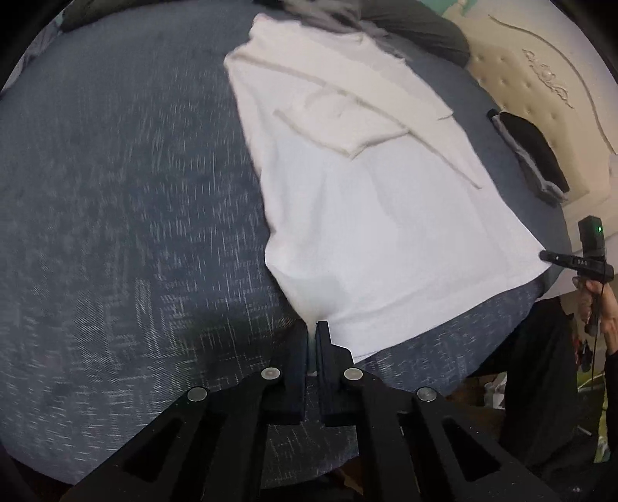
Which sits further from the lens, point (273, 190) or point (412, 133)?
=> point (412, 133)
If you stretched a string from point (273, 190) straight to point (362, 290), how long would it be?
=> 10.0 centimetres
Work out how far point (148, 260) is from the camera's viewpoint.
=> 13.5 centimetres
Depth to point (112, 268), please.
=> 12.2 centimetres
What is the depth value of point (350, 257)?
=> 17.1 centimetres
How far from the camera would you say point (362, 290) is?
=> 16.7 centimetres
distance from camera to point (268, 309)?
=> 14.8 centimetres
